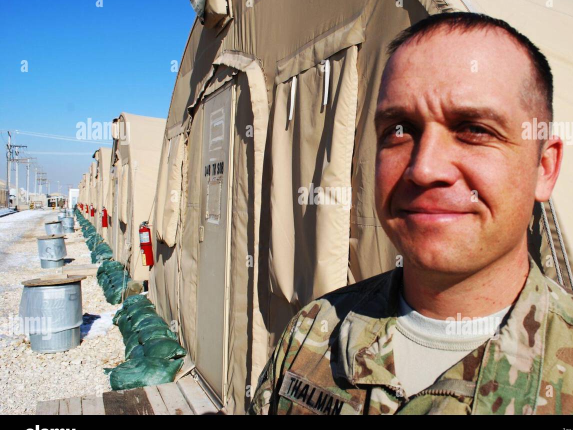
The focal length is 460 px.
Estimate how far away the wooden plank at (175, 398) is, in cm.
409.4
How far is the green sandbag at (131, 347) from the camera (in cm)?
577.7
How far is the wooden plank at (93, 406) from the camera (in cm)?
363.5
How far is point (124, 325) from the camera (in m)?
6.539
